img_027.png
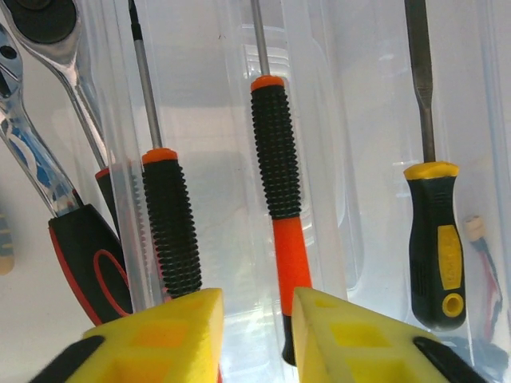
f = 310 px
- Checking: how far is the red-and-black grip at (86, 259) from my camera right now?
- 11.8 cm.
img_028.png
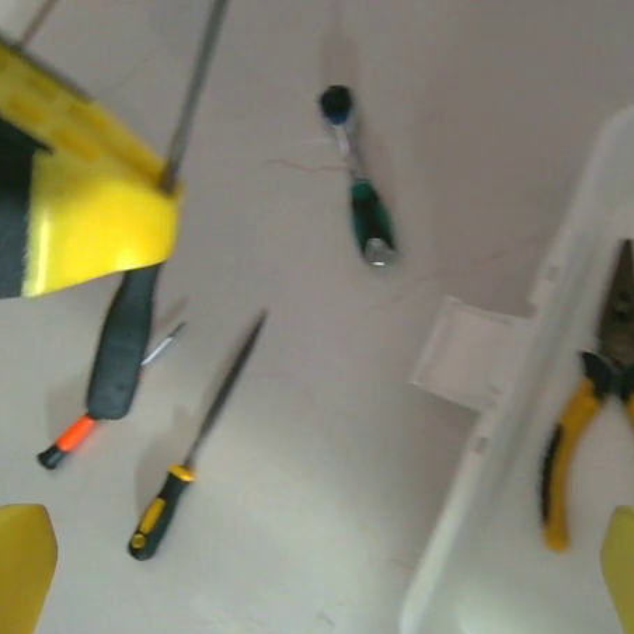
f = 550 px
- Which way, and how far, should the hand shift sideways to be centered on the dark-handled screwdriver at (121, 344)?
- 5.9 cm to the left.
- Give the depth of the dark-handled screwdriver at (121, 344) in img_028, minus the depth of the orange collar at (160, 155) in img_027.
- 6.0 cm.
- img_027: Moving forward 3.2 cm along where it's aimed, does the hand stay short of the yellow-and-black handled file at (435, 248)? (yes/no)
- No.
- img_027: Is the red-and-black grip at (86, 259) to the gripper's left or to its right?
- Left.
